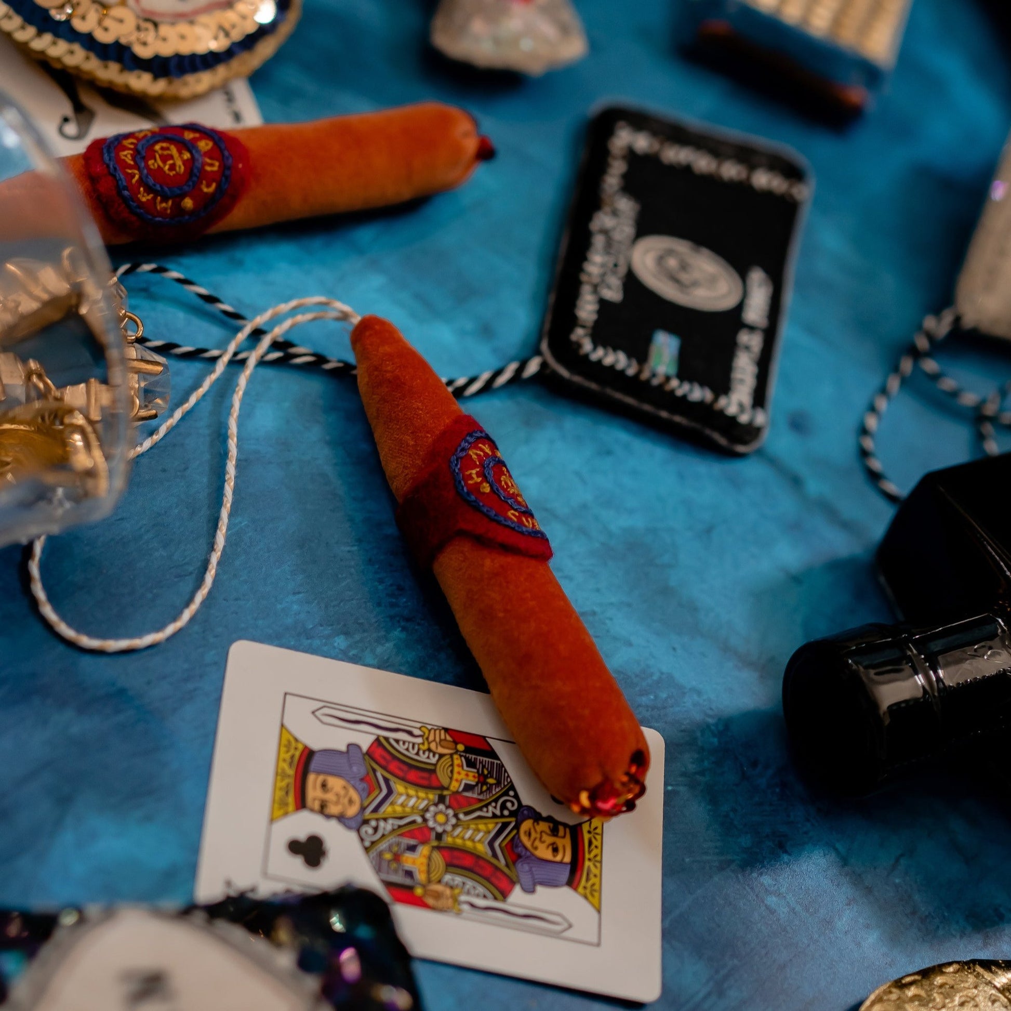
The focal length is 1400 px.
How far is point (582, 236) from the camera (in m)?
0.363
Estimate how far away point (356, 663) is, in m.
0.291
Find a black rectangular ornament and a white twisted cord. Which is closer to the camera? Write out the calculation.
Black rectangular ornament: at (677, 275), depth ~ 36.7 cm
White twisted cord: at (228, 475), depth ~ 30.0 cm
Depths: 30.0 < 36.7
Closer to the camera: white twisted cord
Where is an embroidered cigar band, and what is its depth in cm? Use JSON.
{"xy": [167, 178], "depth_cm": 30.4}
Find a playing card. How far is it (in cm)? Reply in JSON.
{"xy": [426, 825], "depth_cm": 27.6}
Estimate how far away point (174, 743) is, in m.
0.274
